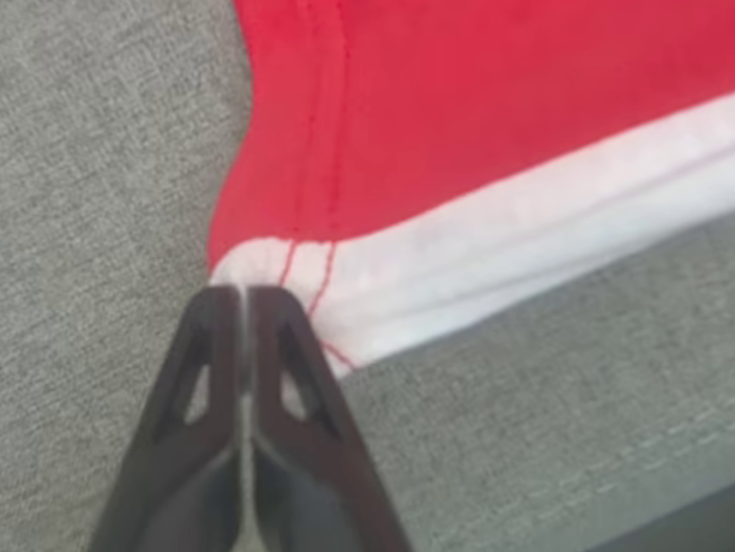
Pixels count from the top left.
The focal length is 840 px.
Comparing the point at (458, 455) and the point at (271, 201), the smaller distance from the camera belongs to the point at (271, 201).
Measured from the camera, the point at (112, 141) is 14.2 cm away.
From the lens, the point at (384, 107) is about 12.5 cm away.
